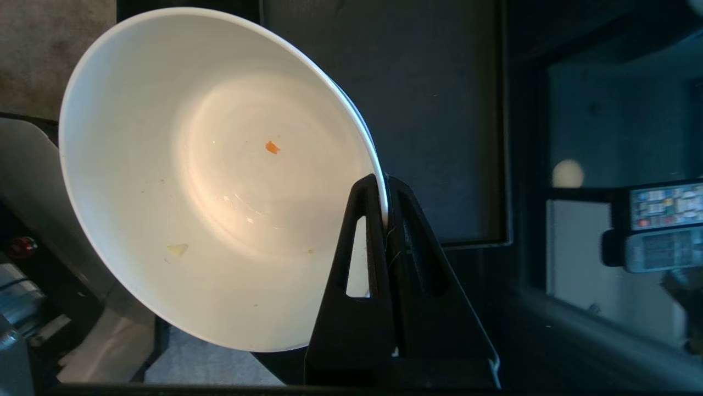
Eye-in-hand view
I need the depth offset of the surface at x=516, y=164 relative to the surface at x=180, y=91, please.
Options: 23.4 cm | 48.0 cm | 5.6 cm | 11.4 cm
23.4 cm
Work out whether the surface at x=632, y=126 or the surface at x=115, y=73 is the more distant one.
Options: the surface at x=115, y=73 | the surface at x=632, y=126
the surface at x=632, y=126
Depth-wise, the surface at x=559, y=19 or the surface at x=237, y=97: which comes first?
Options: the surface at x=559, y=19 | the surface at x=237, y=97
the surface at x=237, y=97
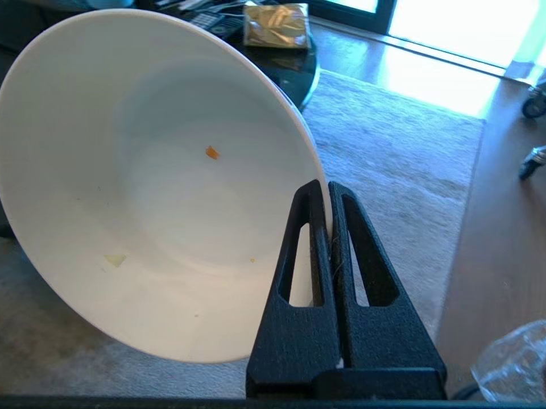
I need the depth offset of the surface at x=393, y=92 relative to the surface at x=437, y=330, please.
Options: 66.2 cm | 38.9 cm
66.2 cm
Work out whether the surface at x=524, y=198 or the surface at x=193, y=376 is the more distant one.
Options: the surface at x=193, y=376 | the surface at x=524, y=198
the surface at x=524, y=198
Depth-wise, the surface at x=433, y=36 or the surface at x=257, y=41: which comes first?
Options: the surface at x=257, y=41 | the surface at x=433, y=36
the surface at x=257, y=41
